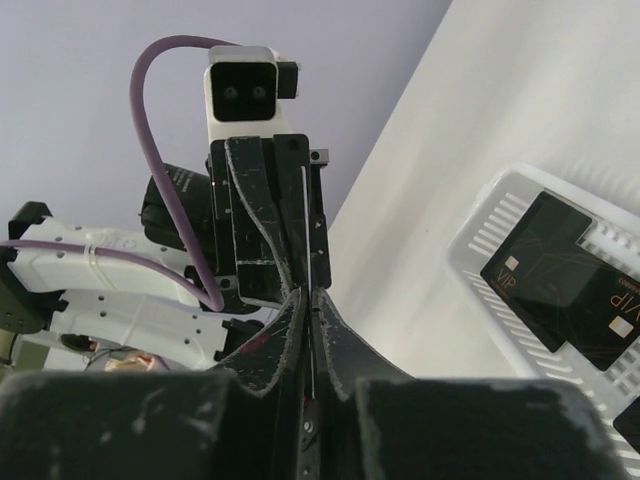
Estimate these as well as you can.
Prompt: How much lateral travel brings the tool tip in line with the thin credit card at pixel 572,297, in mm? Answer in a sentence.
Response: The lateral shift required before the jaws line up with the thin credit card at pixel 572,297 is 173 mm to the right.

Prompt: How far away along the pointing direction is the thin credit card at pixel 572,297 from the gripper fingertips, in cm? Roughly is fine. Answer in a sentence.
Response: Projected onto the approach axis, the distance from the fingertips to the thin credit card at pixel 572,297 comes to 6 cm.

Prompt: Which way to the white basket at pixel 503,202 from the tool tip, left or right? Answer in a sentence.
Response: Relative to the gripper, the white basket at pixel 503,202 is on the right.

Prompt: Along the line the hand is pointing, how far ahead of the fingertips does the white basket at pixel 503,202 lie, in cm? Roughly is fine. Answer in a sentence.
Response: Measured along the approach axis, the fingertips are short of the white basket at pixel 503,202 by 15 cm.

